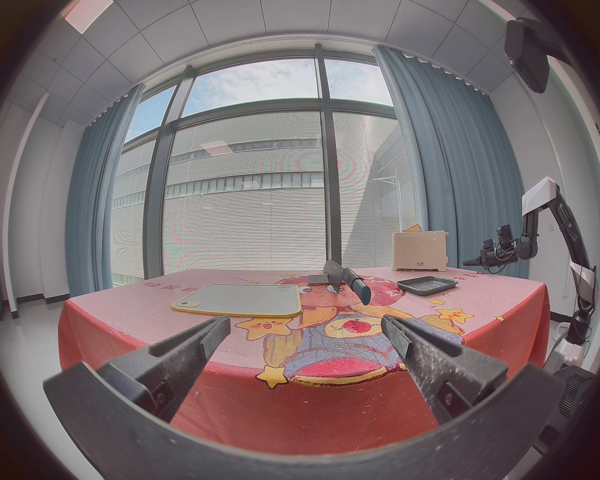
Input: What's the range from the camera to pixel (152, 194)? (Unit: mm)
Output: 938 millimeters
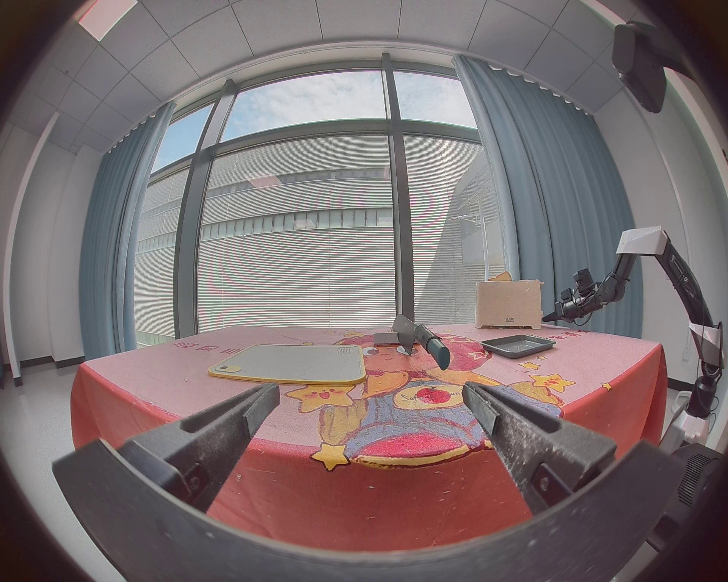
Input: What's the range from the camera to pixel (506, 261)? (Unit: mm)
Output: 816 millimeters
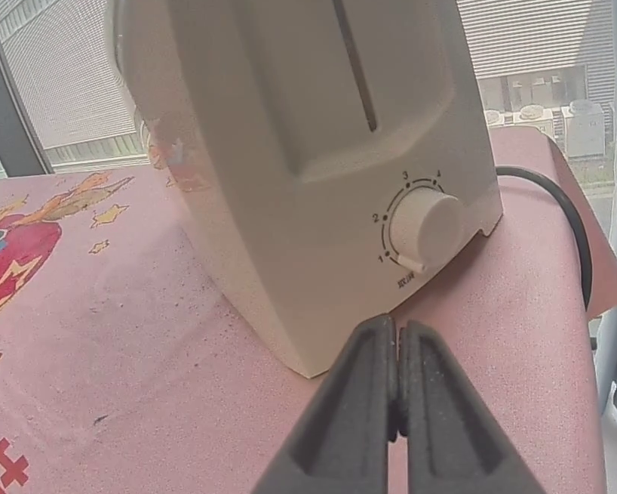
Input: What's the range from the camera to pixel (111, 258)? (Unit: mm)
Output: 305 millimeters
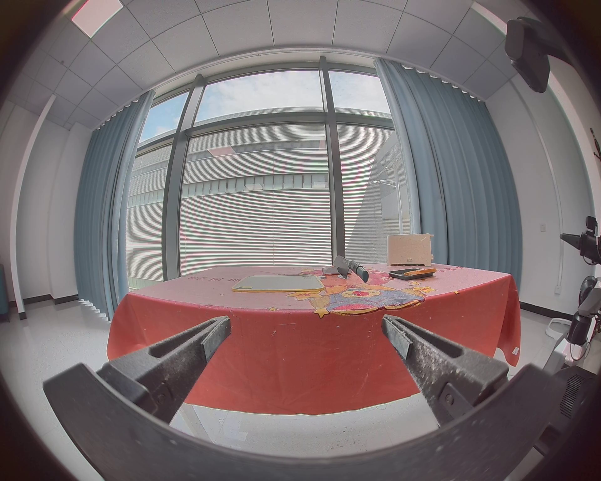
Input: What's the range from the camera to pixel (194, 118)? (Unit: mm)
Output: 1247 millimeters
